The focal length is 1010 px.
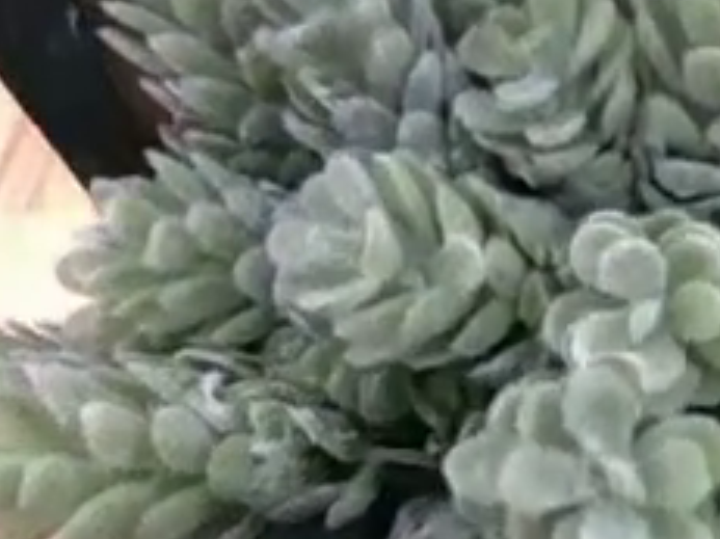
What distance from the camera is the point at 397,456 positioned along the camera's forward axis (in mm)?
97

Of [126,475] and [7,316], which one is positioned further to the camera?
[7,316]

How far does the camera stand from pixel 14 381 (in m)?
0.10

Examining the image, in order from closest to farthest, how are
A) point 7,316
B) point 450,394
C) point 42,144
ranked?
point 450,394 < point 7,316 < point 42,144

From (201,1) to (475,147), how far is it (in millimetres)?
34

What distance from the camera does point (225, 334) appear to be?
0.10 meters

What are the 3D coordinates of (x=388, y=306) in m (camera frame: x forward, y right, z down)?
(0.085, 0.003, 0.003)

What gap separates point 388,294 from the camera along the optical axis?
0.281 ft

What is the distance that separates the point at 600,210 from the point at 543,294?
11 mm

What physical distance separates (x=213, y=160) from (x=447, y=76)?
1.06 inches

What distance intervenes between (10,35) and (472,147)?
0.05 meters

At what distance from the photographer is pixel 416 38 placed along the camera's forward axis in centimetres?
9.4

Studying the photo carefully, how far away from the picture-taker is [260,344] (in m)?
0.10

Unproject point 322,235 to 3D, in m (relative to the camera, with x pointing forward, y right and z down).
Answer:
(0.086, -0.003, -0.003)

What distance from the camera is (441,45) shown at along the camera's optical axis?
0.09m

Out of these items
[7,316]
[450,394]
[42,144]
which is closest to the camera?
[450,394]

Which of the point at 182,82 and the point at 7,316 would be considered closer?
the point at 182,82

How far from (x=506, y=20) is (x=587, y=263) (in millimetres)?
23

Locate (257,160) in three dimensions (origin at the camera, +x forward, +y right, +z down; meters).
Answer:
(0.107, -0.010, -0.011)

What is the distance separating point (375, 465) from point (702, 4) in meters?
0.05

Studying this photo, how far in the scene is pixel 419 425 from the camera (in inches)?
3.83

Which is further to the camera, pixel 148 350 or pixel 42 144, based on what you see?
pixel 42 144

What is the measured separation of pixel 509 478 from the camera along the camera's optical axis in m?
0.07
